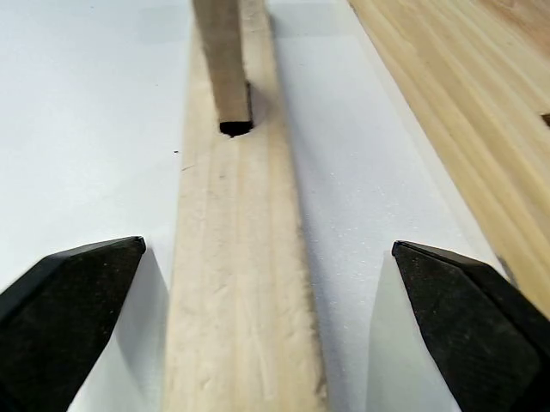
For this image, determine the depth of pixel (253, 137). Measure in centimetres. Approximately 8.6 centimetres
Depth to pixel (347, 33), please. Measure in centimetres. Approximately 16.5 centimetres
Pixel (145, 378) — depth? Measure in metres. Approximately 0.079 metres
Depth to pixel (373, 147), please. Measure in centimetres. Approximately 12.2 centimetres
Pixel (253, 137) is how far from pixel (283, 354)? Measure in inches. Approximately 2.6 inches
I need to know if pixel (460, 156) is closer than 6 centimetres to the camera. No
